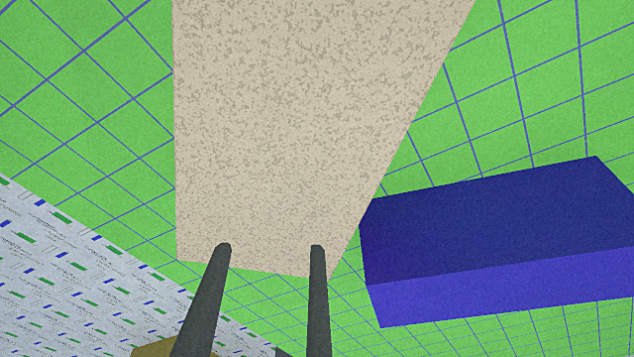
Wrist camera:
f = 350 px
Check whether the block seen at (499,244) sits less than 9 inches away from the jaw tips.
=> yes
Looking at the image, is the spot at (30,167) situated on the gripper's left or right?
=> left
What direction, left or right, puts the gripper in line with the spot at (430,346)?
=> right
